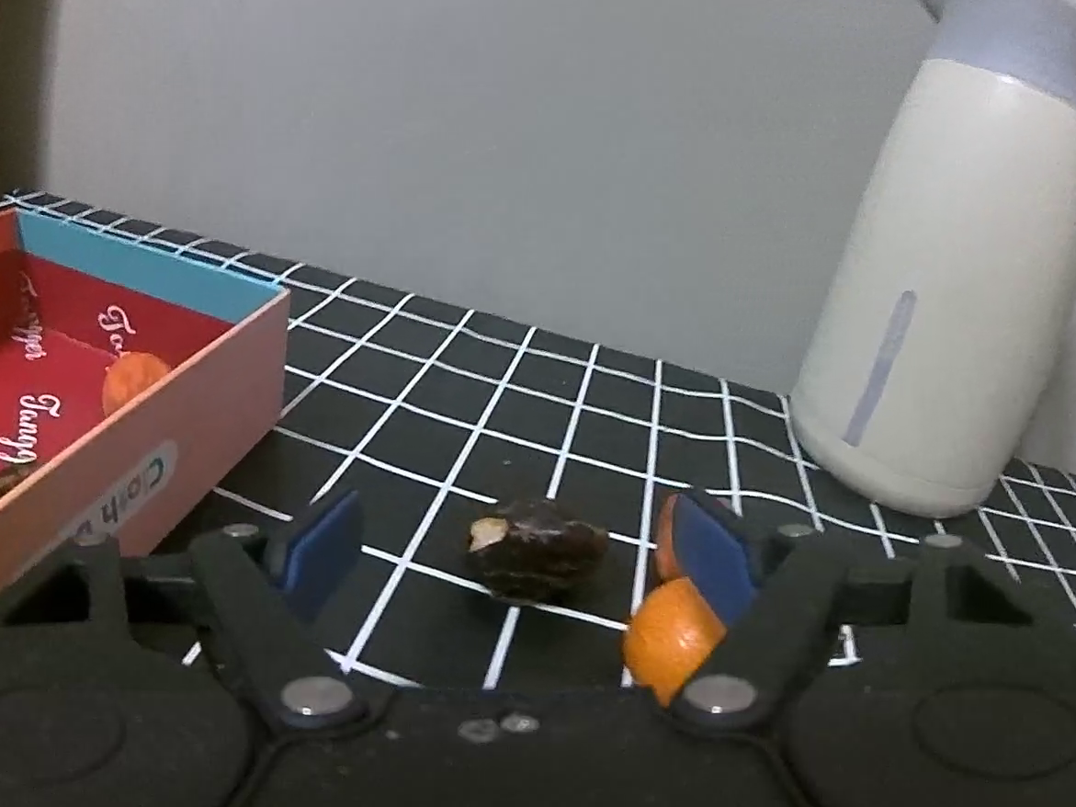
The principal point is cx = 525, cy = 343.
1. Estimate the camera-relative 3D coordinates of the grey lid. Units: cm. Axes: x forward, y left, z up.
(21.7, -21.8, 12.9)
